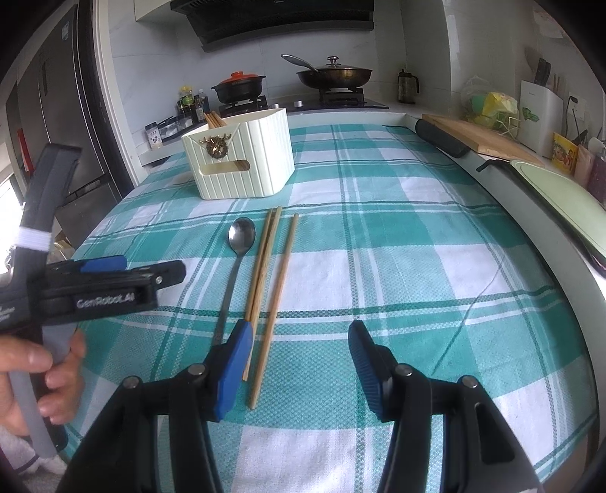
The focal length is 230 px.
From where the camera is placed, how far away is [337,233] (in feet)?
0.880

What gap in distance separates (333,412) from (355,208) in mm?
248

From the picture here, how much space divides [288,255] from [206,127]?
327 mm

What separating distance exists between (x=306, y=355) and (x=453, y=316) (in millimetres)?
131

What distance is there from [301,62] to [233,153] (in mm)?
581

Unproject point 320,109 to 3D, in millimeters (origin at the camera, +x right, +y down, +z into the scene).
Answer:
(75, -547, 700)

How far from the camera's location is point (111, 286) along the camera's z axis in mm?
94

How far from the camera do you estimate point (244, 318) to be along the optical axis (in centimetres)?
19.6

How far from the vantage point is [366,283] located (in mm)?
210

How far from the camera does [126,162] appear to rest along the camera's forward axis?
68.2cm

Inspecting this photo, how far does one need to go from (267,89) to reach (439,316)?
4.379 feet

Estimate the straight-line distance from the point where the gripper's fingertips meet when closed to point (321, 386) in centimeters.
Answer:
5.6

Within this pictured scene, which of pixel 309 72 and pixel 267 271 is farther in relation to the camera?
pixel 309 72

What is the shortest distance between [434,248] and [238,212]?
0.268 m

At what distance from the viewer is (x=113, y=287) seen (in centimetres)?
9.5

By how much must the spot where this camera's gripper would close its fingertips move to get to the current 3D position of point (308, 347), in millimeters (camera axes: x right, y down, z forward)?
(6, 29, 43)

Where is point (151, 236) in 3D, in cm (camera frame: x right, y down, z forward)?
(-24.5, -4.2, 32.9)

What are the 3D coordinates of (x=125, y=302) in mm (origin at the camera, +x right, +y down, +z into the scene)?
(-95, 22, 100)

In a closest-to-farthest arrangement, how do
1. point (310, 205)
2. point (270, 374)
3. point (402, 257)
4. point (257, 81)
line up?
point (270, 374) < point (402, 257) < point (310, 205) < point (257, 81)

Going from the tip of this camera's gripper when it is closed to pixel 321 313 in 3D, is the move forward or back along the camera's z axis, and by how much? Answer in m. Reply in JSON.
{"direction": "forward", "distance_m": 0.064}

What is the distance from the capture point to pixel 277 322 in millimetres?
192

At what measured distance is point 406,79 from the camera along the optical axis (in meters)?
0.792

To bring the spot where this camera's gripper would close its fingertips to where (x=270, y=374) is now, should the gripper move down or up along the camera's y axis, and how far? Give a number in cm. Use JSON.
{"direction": "down", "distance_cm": 4.7}

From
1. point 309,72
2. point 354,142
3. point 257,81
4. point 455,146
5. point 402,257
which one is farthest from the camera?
point 257,81

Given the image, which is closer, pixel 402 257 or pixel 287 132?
pixel 402 257

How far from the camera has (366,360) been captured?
0.283 ft

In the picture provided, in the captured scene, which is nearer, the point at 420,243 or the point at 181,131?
the point at 420,243
